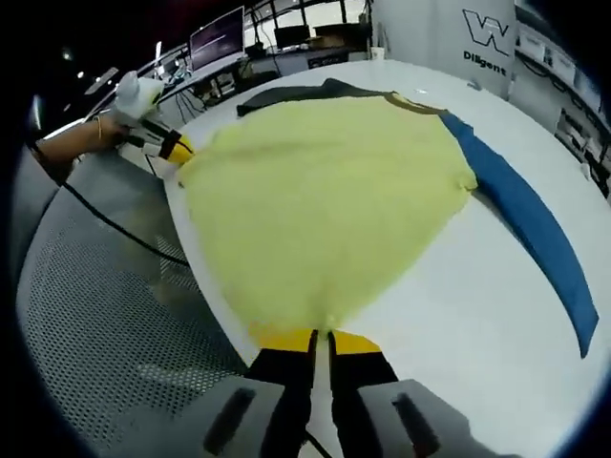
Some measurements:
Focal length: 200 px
the point at [452, 370] distance from lens:
5 inches
distance from camera to the point at [451, 371]:
5 inches
larger camera distance the point at [395, 397] or the point at [436, 380]:
the point at [436, 380]
